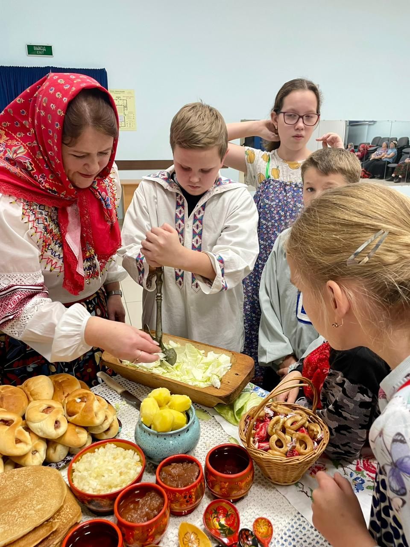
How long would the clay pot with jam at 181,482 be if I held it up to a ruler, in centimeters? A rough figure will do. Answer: Somewhere around 11 centimeters.
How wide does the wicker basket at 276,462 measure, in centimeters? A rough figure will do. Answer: Just about 19 centimeters.
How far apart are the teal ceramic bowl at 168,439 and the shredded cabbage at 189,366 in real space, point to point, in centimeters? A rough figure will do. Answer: Best guess: 33 centimeters.
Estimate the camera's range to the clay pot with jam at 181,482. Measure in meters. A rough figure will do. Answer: 0.88 meters or so.
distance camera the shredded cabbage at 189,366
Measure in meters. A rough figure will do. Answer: Maybe 1.25 meters.
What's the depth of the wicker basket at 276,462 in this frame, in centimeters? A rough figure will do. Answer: Approximately 87 centimeters.
